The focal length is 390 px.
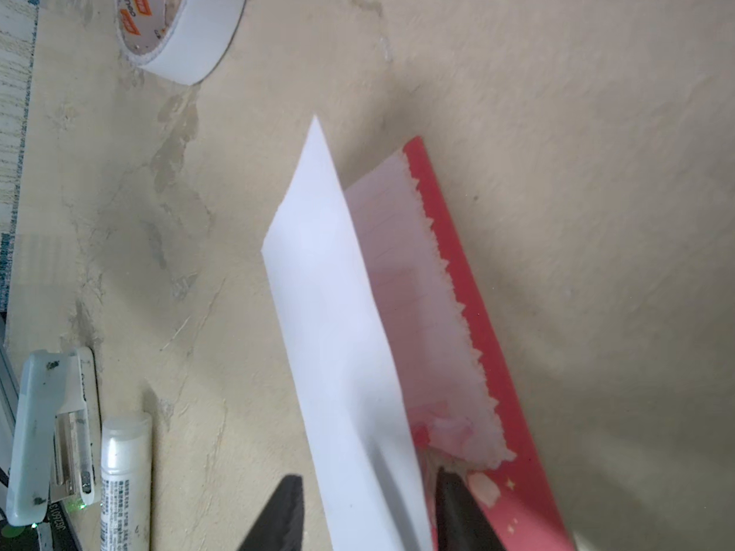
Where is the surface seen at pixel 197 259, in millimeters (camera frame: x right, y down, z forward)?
(-90, -8, 210)

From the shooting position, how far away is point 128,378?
26.3 cm

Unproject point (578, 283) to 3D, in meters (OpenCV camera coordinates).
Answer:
(0.053, 0.002, 0.099)

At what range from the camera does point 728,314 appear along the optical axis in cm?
8.2

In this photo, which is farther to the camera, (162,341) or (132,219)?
(132,219)

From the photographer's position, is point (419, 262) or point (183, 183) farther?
point (183, 183)

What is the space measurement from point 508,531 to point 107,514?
22.6 cm

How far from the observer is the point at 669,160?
8.8 centimetres

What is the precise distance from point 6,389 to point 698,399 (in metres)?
0.64

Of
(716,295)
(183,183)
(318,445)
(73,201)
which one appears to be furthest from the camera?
(73,201)

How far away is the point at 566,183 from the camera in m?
0.10

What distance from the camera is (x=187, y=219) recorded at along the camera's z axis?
0.22 meters

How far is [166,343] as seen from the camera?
9.08 inches

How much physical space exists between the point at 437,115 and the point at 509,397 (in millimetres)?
82

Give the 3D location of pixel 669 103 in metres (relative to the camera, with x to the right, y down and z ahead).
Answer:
(0.068, -0.036, 0.088)

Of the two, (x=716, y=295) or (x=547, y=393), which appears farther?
(x=547, y=393)

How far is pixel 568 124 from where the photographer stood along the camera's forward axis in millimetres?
101

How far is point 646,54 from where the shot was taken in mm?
91

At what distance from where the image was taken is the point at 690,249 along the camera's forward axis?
0.282ft

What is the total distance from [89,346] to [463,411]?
30.6 cm

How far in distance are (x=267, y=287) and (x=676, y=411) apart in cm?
14.4

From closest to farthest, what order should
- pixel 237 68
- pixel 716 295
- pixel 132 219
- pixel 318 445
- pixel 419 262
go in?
pixel 716 295 → pixel 419 262 → pixel 318 445 → pixel 237 68 → pixel 132 219

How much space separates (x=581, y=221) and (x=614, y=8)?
0.158 ft
